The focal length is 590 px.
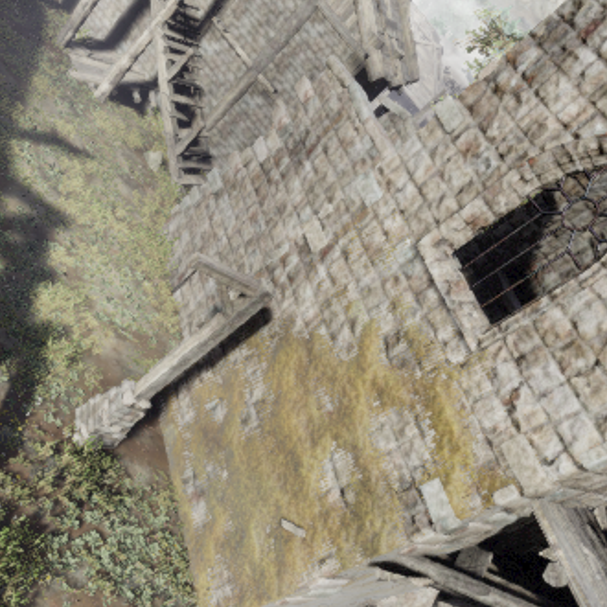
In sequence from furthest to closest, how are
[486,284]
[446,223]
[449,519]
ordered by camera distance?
[486,284]
[446,223]
[449,519]

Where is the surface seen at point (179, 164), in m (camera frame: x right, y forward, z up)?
(-4.33, 20.24, 4.68)

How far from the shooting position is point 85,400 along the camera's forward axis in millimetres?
12090

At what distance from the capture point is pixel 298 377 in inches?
415

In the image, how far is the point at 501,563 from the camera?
1074cm

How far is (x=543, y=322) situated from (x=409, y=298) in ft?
6.91

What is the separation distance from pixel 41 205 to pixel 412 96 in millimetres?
51236

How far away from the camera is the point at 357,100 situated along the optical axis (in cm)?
1351

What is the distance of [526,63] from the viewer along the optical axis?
9.46 metres

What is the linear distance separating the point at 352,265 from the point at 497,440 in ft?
12.9

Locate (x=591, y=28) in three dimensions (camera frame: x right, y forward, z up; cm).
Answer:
(392, 896, 376)

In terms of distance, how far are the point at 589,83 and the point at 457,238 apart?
2600mm

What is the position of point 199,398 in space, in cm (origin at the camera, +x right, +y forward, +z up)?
(-224, 1218, -203)

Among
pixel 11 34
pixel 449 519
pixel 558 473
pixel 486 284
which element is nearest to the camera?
pixel 558 473

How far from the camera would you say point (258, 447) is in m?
10.7

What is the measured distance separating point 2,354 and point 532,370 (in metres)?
9.61

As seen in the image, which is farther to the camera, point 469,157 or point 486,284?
point 486,284

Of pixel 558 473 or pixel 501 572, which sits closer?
pixel 558 473

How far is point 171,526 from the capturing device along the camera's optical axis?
11.2 meters

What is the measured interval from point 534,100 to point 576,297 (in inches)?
123

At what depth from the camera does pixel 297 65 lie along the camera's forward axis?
800 inches

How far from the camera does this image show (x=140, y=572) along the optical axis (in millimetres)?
10116

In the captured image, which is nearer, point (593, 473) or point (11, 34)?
point (593, 473)
